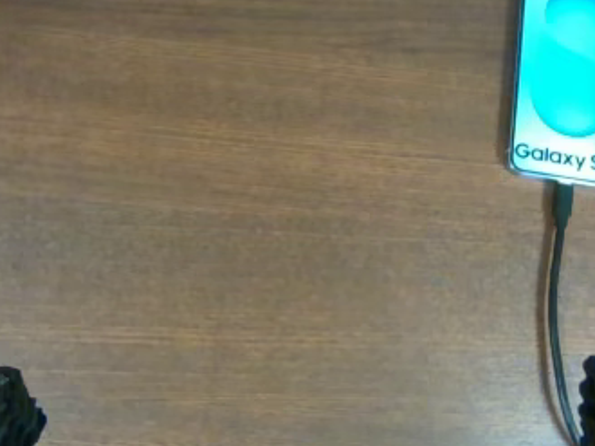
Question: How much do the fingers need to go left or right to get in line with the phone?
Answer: Right 0.155 meters.

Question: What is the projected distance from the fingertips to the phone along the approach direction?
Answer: 0.280 meters.

